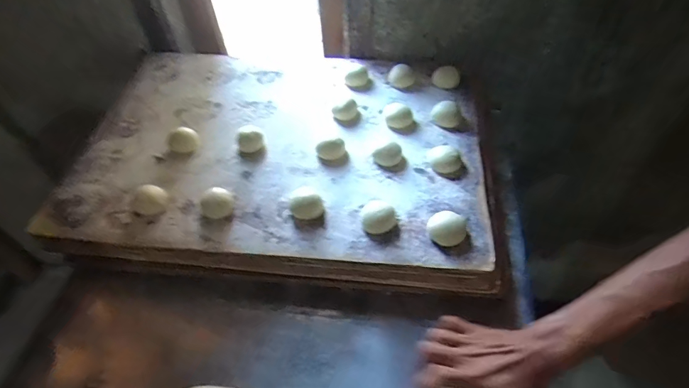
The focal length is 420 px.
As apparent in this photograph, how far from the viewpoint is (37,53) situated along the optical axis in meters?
0.921

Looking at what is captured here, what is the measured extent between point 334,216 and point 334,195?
0.031 m

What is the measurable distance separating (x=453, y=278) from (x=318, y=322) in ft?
0.578

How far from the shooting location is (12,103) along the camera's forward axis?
1.039m

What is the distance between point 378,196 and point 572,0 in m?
0.457

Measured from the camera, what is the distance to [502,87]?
0.823 metres

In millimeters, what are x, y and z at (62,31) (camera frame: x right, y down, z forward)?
(-594, -341, 874)

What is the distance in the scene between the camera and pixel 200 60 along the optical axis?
2.663ft

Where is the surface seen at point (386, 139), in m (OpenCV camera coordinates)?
(0.065, -0.084, 0.641)

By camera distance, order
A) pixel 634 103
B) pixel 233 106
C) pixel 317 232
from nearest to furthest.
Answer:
pixel 317 232
pixel 233 106
pixel 634 103

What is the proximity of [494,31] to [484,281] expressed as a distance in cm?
45.5

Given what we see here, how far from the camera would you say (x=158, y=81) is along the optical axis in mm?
762

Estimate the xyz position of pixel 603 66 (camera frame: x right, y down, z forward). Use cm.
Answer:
(47.4, -23.3, 76.1)

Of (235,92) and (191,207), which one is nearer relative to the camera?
(191,207)

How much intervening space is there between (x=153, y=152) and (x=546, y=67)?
2.321 ft

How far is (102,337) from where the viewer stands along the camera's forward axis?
56.1 cm

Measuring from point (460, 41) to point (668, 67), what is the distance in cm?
38.3

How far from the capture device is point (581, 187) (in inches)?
39.73

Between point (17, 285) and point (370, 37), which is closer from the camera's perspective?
point (370, 37)

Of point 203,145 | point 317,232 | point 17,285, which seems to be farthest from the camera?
point 17,285

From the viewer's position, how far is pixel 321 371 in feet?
1.600

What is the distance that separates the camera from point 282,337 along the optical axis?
1.687 ft
